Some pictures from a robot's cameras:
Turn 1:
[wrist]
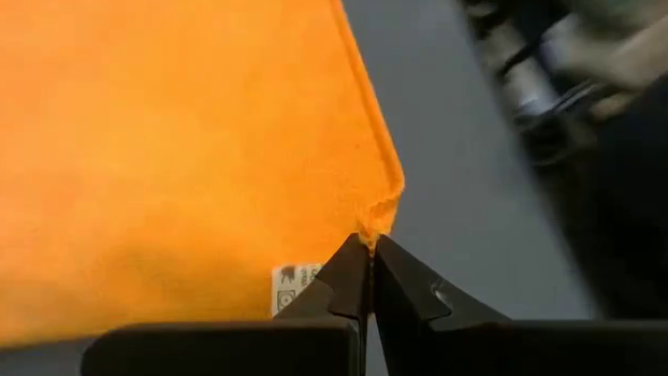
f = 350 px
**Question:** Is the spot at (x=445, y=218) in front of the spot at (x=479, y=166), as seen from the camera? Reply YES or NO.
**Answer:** YES

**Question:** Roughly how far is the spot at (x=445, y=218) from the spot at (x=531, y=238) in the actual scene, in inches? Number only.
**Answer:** 4.4

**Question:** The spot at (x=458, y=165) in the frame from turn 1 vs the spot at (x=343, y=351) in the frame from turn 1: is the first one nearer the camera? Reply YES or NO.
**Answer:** NO

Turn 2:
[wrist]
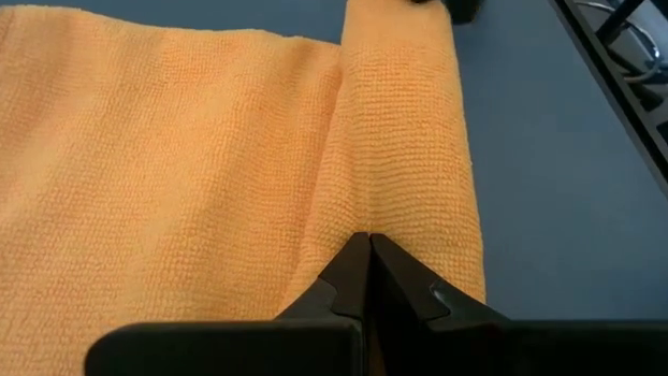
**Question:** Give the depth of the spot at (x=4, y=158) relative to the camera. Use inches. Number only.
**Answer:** 4.9

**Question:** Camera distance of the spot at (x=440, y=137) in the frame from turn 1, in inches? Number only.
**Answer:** 14.7

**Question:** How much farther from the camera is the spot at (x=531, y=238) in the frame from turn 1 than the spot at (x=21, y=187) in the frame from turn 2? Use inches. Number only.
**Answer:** 9.1

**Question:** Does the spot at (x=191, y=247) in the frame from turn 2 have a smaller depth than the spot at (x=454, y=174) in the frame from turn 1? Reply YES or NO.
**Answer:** YES

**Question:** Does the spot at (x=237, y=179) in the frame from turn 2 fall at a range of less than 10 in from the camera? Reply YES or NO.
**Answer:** YES

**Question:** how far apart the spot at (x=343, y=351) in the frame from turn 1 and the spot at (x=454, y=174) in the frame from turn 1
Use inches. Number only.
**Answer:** 13.3

